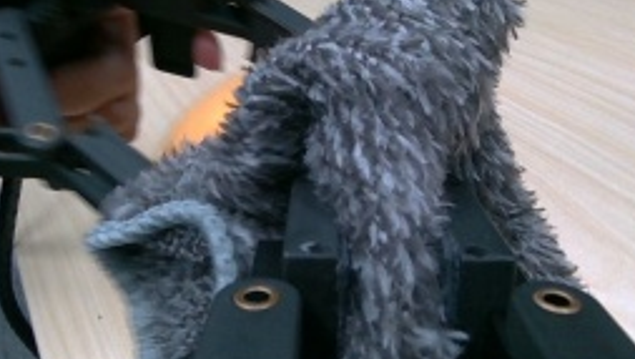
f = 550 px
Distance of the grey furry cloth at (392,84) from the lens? 77 millimeters
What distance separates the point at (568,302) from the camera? 68 millimeters
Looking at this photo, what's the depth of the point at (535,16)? 444 millimeters
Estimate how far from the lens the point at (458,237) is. 74 millimeters
